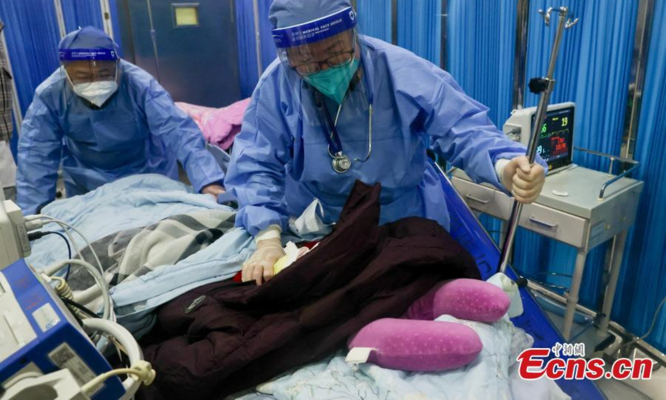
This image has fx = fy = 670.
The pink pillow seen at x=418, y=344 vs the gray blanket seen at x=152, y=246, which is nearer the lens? The pink pillow, I think.
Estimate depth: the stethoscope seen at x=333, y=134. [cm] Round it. Somewhere near 166 centimetres.
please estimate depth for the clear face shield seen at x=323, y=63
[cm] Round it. About 157 centimetres.
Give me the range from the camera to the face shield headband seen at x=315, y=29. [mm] 1499 millimetres, roughly.
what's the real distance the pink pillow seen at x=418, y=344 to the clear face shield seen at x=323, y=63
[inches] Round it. Roughly 27 inches in a straight line.
